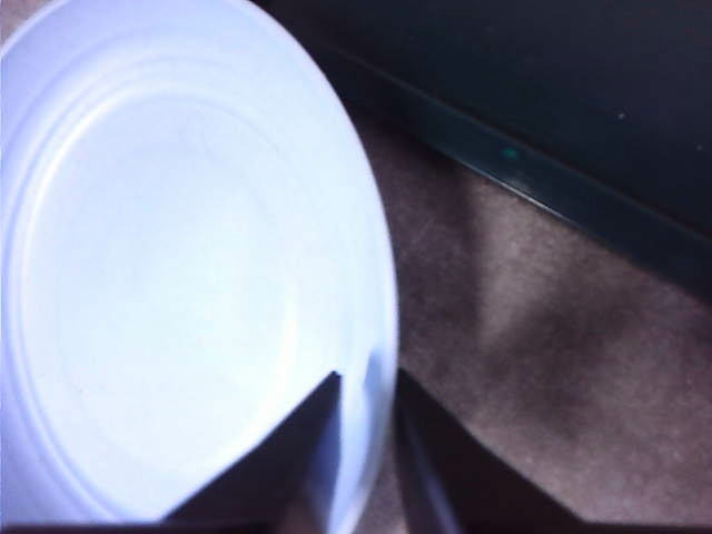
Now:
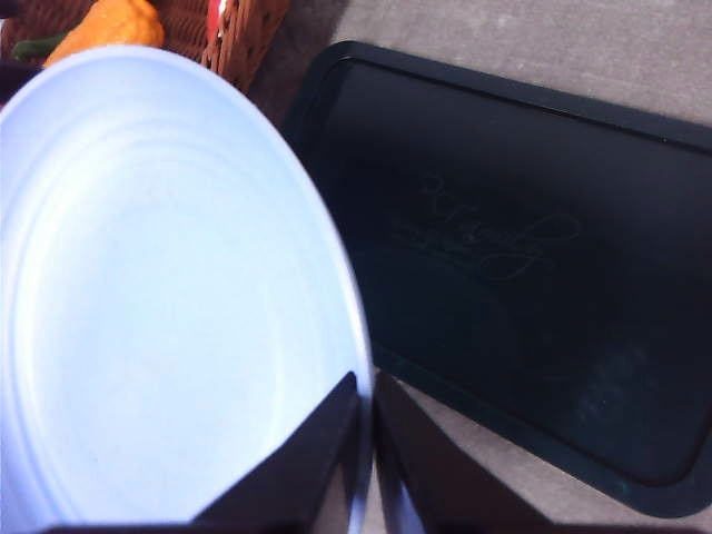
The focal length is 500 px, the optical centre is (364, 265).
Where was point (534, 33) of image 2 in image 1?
out of view
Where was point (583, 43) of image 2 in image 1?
out of view
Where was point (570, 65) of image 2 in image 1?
out of view
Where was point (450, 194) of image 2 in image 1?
out of view
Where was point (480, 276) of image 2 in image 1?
out of view
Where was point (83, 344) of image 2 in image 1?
out of view
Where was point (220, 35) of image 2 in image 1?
out of view
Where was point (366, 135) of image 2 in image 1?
out of view
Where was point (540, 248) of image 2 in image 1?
out of view
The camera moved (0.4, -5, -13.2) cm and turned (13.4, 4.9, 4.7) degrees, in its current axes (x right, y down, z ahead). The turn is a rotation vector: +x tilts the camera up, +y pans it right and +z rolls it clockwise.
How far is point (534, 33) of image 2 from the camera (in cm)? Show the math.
In image 1: out of view, so can't triangulate
Depth ≈ 26.4 cm
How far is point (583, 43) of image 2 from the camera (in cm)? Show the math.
In image 1: out of view, so can't triangulate
Depth ≈ 25.3 cm
